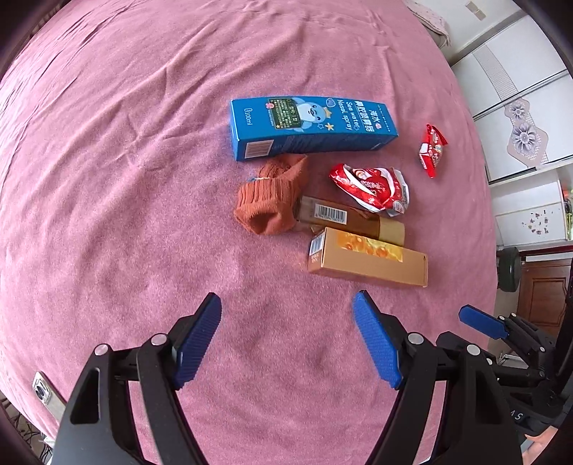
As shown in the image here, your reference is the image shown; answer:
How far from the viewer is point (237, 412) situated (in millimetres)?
174

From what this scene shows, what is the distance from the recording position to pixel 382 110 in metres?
0.202

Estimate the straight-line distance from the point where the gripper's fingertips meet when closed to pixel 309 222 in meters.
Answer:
0.079

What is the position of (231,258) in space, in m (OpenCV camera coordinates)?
(-0.050, 0.017, 0.191)

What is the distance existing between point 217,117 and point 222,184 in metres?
0.081

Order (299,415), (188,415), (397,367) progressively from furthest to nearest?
(299,415), (188,415), (397,367)

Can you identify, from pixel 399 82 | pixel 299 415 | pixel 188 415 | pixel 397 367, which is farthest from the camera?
pixel 399 82

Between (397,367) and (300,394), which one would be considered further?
(300,394)

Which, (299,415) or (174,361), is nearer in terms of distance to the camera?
(174,361)

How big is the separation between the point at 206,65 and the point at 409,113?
311 mm

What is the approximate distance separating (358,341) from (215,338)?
5.77 inches

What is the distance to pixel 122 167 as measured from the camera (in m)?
0.171

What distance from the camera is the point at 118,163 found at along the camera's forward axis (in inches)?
6.68

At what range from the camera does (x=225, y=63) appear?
209 mm

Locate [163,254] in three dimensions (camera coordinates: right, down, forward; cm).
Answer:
(-11.2, 1.4, 17.6)

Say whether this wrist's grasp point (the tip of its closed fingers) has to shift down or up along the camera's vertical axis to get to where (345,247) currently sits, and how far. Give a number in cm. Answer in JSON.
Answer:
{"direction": "up", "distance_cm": 2.7}

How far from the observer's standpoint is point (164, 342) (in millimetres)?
69

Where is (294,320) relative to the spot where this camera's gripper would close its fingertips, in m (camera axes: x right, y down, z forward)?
(0.007, 0.043, 0.070)

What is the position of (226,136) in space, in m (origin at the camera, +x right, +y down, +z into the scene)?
(-0.062, -0.106, 0.202)

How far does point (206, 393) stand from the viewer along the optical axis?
168mm

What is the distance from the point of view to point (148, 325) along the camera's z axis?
0.164 m

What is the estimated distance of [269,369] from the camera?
18.6 cm

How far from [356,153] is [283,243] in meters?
0.140

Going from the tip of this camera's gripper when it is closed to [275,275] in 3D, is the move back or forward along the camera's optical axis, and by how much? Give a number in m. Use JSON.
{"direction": "forward", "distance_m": 0.068}

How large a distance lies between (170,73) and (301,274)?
0.290 metres

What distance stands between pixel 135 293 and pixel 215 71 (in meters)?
0.269

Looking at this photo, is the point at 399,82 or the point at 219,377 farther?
the point at 399,82
